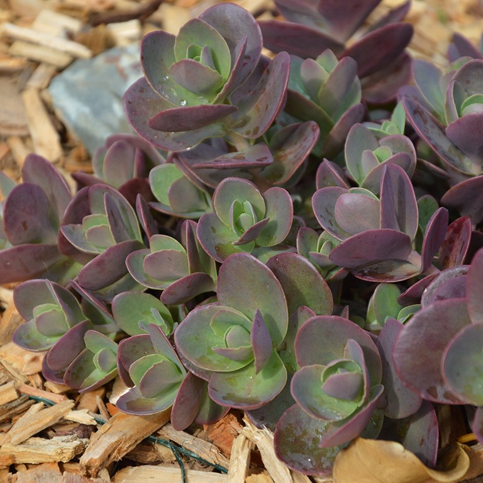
<question>To grasp the wood chip at (119, 438), what opening width is needed?</question>
<answer>22 millimeters</answer>
<question>Does the width of the succulent plant at (378, 228) exceed 98 millimeters? Answer yes or no.</question>
<answer>No</answer>
<question>Tell me which of the brown dried leaf at (395, 464) and the wood chip at (119, 438) sits nearer to the lens.</question>
<answer>The brown dried leaf</answer>
